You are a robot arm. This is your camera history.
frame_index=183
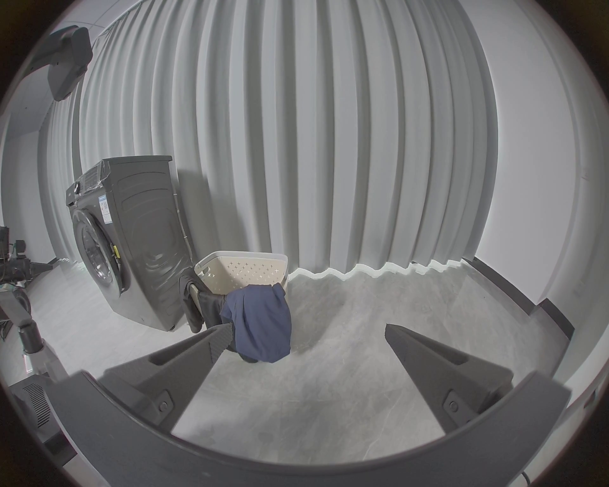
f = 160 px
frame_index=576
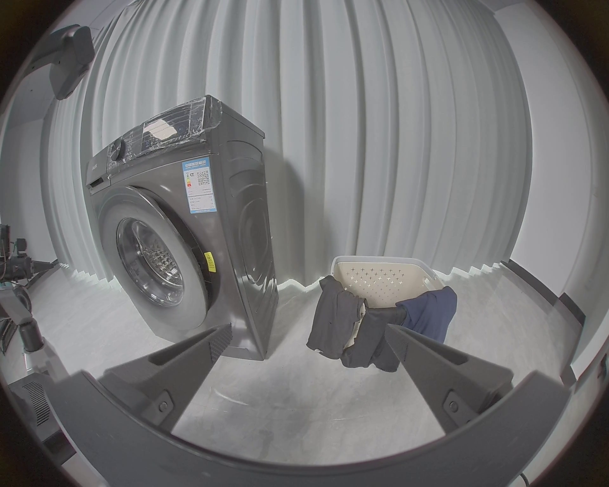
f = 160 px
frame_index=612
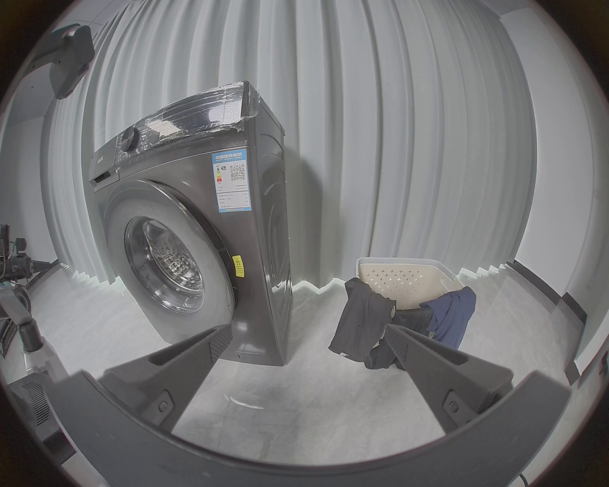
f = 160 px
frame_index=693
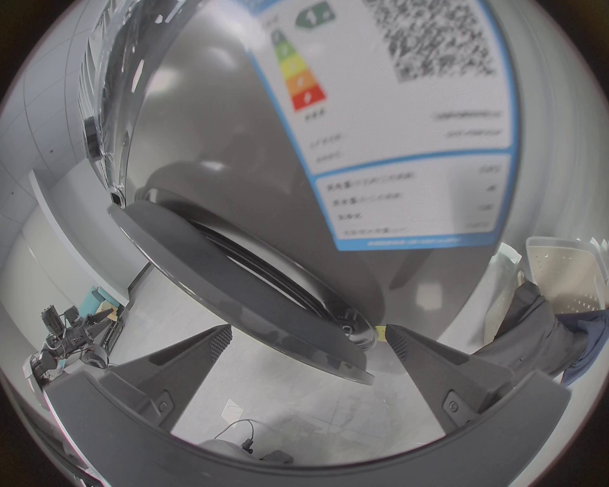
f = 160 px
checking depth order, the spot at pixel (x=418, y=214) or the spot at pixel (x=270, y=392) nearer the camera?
Pretty sure it's the spot at pixel (x=418, y=214).

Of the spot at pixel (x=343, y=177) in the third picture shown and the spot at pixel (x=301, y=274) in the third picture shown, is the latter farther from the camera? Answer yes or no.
Yes.

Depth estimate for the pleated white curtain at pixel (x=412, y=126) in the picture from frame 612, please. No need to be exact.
Approximately 643 millimetres.

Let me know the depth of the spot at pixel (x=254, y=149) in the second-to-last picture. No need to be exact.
Around 266 millimetres.

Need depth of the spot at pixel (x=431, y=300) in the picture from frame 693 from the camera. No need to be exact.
Its depth is about 74 millimetres.

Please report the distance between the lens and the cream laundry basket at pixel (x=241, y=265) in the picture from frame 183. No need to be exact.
728 millimetres or so.

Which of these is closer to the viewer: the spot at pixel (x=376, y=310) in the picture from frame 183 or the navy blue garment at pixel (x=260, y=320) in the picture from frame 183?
The navy blue garment at pixel (x=260, y=320) in the picture from frame 183, it seems.

